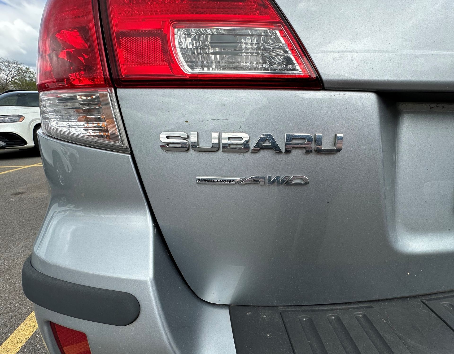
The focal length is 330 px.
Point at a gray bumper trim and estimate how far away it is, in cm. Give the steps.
Location: (78, 298)
Opposite edges: (22, 282), (137, 316)
Size in pixels = √((137 − 22)² + (316 − 282)²) = 120 px
True size ≈ 14.4 cm
Depth = focal length × true size ÷ size in pixels = 330 × 14.4 ÷ 120 = 39.6 cm
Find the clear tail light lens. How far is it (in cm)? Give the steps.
Location: (83, 117)
Opposite edges: (40, 104), (124, 132)
Size in pixels = √((124 − 40)² + (132 − 104)²) = 89 px
True size ≈ 11.0 cm
Depth = focal length × true size ÷ size in pixels = 330 × 11.0 ÷ 89 = 40.8 cm
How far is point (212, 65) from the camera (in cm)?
39.2
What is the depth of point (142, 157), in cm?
40.5
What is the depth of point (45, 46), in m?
0.429
